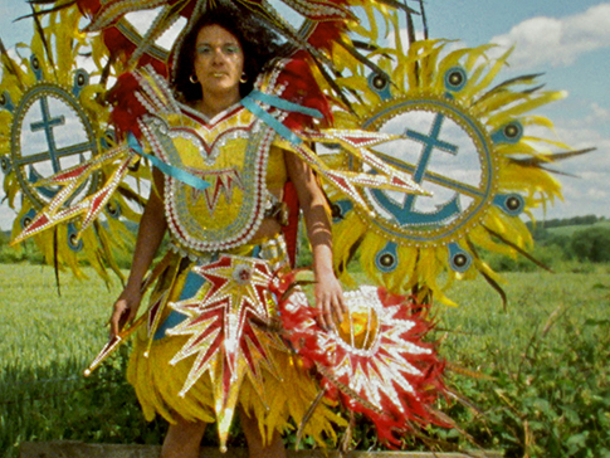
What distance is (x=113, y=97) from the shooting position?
2788mm

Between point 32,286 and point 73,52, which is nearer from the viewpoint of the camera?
point 73,52

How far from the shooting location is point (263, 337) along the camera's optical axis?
2.48 metres

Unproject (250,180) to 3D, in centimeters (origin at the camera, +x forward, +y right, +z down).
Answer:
(252, -17, -15)

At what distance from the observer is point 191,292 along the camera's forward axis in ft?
8.31

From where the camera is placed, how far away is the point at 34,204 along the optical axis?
3127 millimetres

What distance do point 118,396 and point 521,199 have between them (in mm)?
1628

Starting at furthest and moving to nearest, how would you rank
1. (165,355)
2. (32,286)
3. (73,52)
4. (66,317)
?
(32,286), (66,317), (73,52), (165,355)

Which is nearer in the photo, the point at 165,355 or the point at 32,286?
the point at 165,355

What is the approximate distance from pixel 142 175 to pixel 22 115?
26.9 inches

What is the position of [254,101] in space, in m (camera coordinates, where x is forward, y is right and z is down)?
(2.57, -0.16, -0.39)

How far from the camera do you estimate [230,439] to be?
9.62ft

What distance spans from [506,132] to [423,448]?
1.18 metres

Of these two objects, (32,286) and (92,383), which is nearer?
(92,383)

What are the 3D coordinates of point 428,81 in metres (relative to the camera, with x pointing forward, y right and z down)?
(2.81, 0.40, -0.49)

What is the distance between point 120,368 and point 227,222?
44.0 inches

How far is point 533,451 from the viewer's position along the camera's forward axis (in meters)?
3.14

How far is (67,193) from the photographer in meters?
2.62

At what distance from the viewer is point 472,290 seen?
8483mm

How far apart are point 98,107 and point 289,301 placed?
1102mm

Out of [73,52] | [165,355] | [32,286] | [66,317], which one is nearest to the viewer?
[165,355]

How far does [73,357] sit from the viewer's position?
16.1 feet

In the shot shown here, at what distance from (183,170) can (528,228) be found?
1.15 meters
